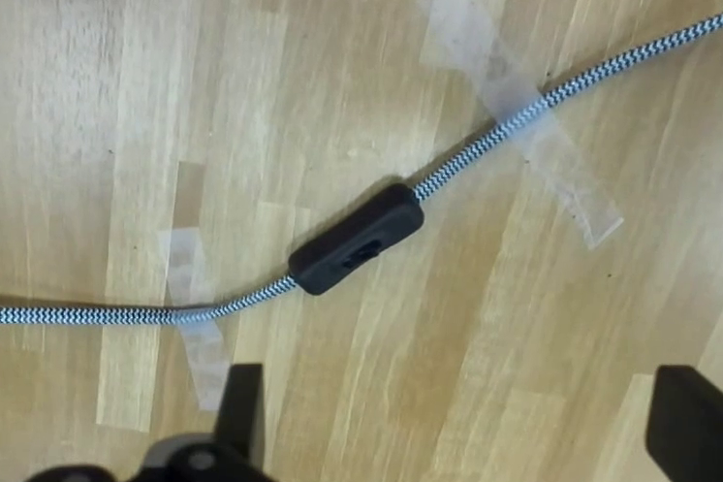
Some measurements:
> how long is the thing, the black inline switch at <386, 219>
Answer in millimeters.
59 mm.
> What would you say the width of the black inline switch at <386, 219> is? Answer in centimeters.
1.9 cm.
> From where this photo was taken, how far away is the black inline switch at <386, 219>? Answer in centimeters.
27.5 cm.
